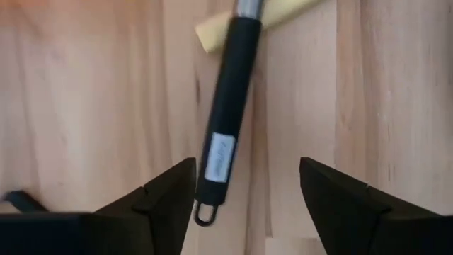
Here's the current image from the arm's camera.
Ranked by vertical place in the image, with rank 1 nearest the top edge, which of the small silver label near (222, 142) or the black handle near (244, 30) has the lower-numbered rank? The black handle
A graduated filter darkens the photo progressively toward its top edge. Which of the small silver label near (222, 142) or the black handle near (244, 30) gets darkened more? The black handle
